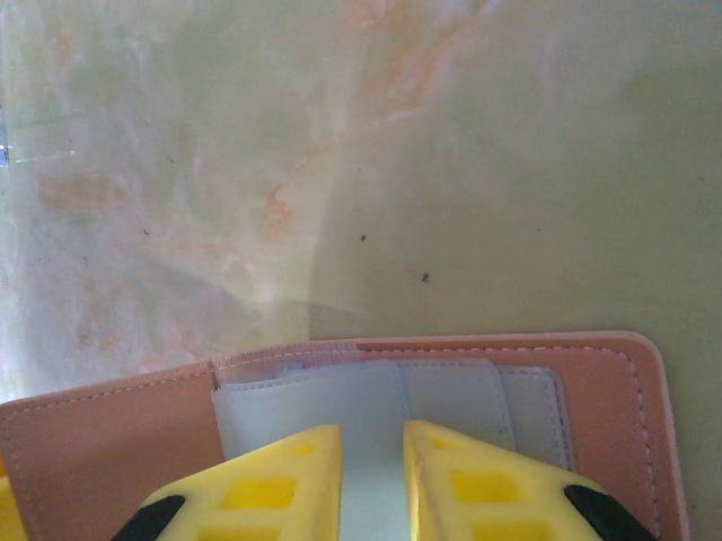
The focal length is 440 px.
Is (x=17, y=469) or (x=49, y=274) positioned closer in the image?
(x=17, y=469)

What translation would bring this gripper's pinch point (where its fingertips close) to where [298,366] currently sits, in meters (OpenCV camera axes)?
(-0.019, -0.011, 0.023)

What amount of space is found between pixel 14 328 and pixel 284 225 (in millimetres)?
239

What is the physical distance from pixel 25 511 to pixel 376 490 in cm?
8.8

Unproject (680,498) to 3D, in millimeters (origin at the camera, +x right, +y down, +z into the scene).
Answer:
(51, 36, 70)

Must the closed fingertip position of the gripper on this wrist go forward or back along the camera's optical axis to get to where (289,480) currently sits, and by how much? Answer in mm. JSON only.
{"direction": "back", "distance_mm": 23}

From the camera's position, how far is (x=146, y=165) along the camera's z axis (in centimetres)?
14.3

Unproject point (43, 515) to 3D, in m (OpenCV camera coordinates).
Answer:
(-0.082, 0.062, 0.111)

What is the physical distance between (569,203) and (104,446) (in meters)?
0.121

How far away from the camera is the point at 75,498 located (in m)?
0.112

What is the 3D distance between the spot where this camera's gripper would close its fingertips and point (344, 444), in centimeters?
1.4

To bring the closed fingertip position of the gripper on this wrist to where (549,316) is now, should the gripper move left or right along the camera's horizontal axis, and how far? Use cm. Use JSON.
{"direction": "right", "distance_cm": 3.1}

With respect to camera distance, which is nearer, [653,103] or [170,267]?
[653,103]

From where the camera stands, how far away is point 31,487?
10.9 centimetres

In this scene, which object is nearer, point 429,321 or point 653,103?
point 653,103

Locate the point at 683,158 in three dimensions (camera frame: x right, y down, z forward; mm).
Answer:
(46, -16, 62)

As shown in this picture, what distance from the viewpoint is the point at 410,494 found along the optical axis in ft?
0.283

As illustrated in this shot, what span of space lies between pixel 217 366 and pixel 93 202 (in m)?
0.099

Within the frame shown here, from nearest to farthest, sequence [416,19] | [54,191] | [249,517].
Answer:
[249,517], [416,19], [54,191]

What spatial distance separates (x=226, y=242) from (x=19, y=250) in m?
0.172

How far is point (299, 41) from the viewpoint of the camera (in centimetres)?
9.8

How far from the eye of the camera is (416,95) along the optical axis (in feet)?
0.275

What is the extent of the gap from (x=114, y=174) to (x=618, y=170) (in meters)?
0.157

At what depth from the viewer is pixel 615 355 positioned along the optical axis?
0.234ft

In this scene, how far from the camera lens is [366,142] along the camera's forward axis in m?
0.092

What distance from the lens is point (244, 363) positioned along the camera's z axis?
12.2 centimetres

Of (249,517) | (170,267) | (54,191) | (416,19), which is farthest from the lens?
(54,191)
